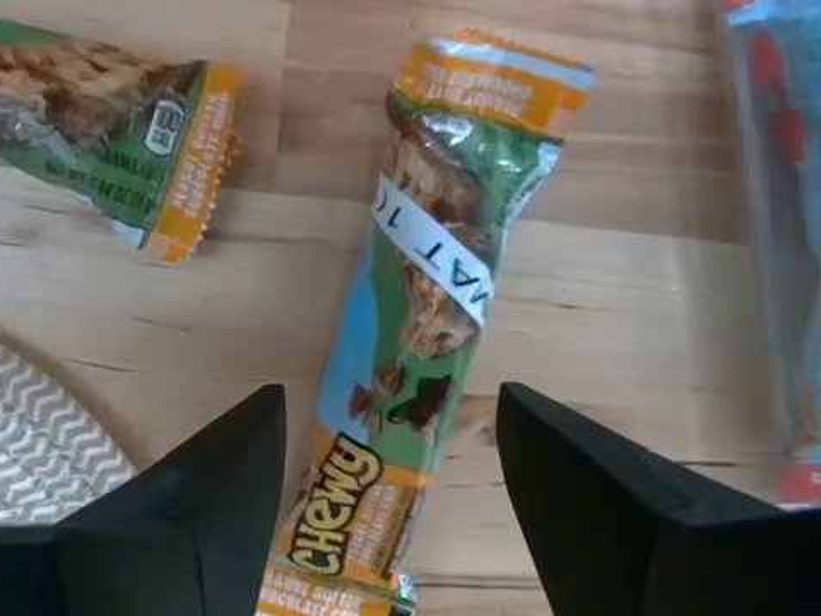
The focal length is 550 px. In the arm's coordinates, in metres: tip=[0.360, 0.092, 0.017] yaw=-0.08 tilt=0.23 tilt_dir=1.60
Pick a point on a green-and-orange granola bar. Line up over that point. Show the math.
Green-and-orange granola bar: pixel (433, 325)
Where the gripper would land: (394, 389)
Error right in the picture: about 0.008 m
Error up in the picture: about 0.014 m
Picture right, in the arm's axes = (cos(yaw), sin(yaw)) = (cos(-0.08), sin(-0.08)) = (0.997, -0.080)
Picture up, in the arm's axes = (-sin(yaw), cos(yaw)) = (0.080, 0.997)
Move = error right * picture right + error up * picture up = 0.008 * (0.997, -0.080) + 0.014 * (0.080, 0.997) = (0.009, 0.013) m
Goal = tip + move = (0.360, 0.092) + (0.009, 0.013) = (0.369, 0.105) m
Length of the move = sqrt(0.009^2 + 0.013^2) = 0.016 m
Lined up before the move (within 0.02 m)? 0.016 < 0.02, so yes
